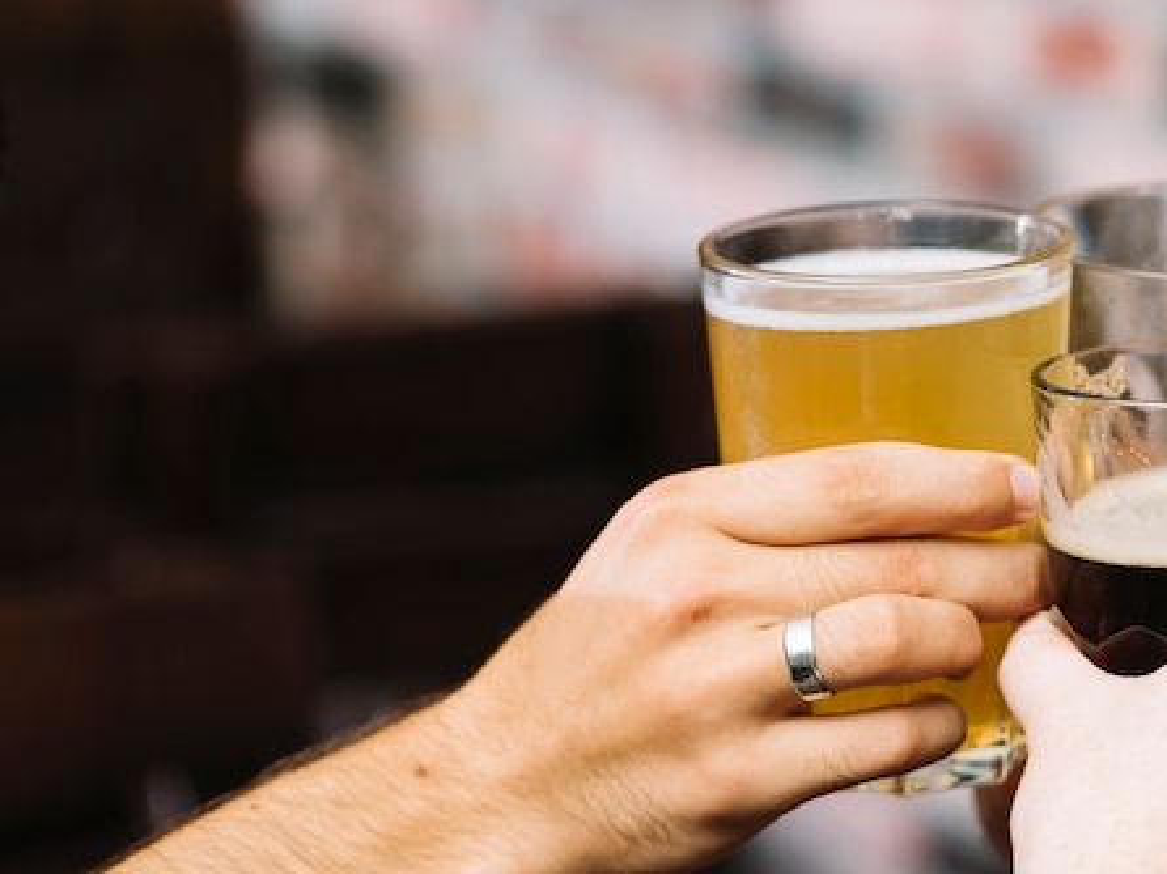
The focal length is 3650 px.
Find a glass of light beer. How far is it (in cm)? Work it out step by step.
Pixel: (888, 370)
Endpoints: (856, 208), (982, 783)
Span in pixels = sqrt((982 - 856)^2 + (783 - 208)^2) = 589 px
True span ≈ 13.5 cm
Depth = focal length * true span / span in pixels = 3650 * 13.5 / 589 = 83.7 cm
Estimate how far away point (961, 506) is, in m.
0.824
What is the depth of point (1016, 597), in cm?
84.2
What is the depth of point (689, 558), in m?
0.834
